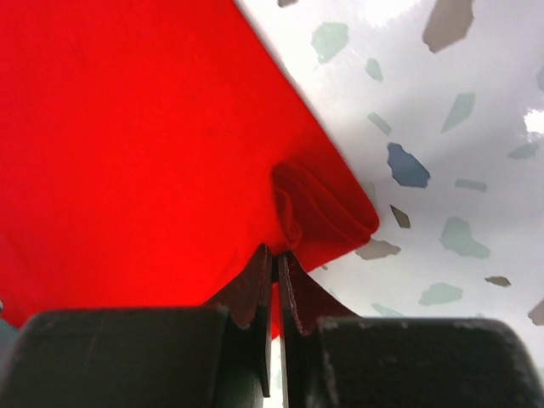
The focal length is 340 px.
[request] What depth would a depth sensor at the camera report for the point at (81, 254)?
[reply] 0.30 m
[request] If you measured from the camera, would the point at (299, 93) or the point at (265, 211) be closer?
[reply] the point at (299, 93)
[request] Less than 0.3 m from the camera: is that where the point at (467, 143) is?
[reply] yep
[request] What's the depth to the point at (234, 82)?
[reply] 0.15 m
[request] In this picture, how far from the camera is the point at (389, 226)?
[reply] 0.15 m
